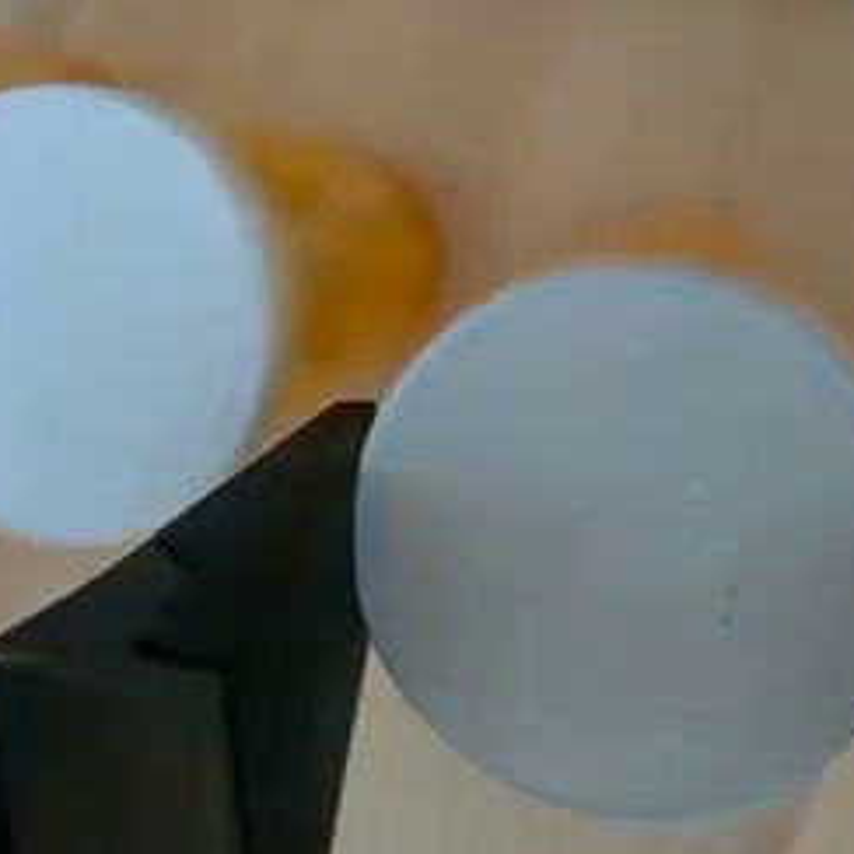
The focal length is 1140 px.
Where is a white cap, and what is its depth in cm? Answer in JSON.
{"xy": [635, 526], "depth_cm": 8.6}
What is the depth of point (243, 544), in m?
0.076
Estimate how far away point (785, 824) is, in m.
0.312
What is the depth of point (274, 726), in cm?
6.6
